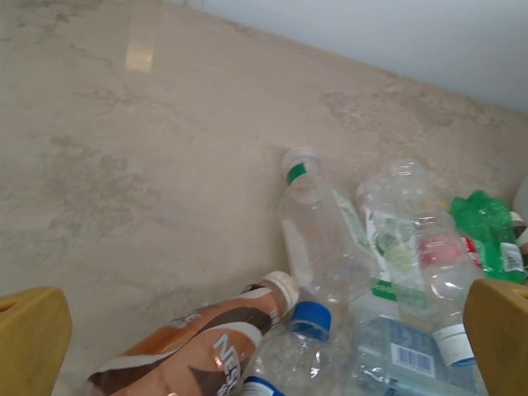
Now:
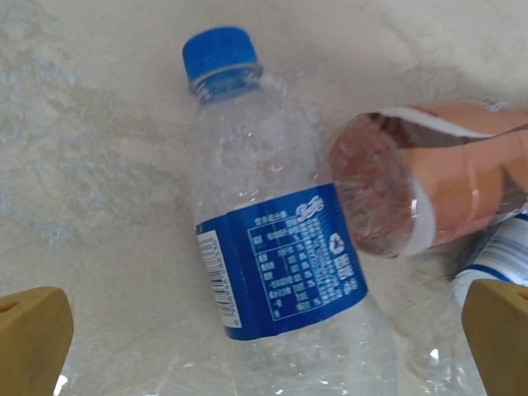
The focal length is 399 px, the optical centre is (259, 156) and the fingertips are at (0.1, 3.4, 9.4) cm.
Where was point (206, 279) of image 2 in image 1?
out of view
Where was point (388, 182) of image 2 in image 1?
out of view
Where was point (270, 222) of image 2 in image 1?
out of view
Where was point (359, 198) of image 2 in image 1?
out of view
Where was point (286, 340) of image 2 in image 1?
out of view
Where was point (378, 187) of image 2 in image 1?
out of view
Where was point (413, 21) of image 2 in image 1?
[141, 270]
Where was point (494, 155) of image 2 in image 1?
[182, 361]
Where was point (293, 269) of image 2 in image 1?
out of view
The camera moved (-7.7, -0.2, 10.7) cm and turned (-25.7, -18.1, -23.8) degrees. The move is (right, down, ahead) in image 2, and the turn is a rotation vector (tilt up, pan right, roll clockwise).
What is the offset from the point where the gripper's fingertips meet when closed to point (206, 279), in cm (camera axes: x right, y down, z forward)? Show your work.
In image 1: out of view, so can't triangulate
Estimated depth ≈ 17.4 cm
Right of the camera = (x − centre x) × depth ÷ focal length = (206 − 259) × 17.4 ÷ 399 = -2.3 cm
Down from the camera = (y − centre y) × depth ÷ focal length = (279 − 156) × 17.4 ÷ 399 = 5.4 cm
From the fingertips = (right, down, depth) − fingertips = (-2.3, 5.4, 17.4) − (0.1, 3.4, 9.4) = (-2.4, 2.0, 8.0) cm
Would closing now pinch that exact spot? no
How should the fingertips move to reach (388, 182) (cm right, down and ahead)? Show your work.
In image 1: out of view, so can't triangulate
Estimated depth ≈ 14.0 cm
Right of the camera = (x − centre x) × depth ÷ focal length = (388 − 259) × 14.0 ÷ 399 = 4.5 cm
Down from the camera = (y − centre y) × depth ÷ focal length = (182 − 156) × 14.0 ÷ 399 = 0.9 cm
From the fingertips = (right, down, depth) − fingertips = (4.5, 0.9, 14.0) − (0.1, 3.4, 9.4) = (4.4, -2.5, 4.6) cm
Would closing now pinch that exact spot? no
